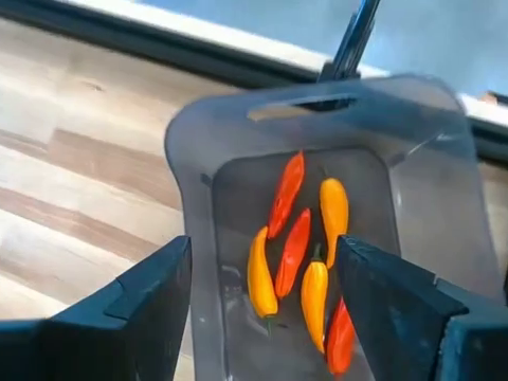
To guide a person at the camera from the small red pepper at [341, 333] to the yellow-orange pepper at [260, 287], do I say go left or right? left
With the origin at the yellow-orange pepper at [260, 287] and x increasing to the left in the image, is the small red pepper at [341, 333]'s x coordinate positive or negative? negative
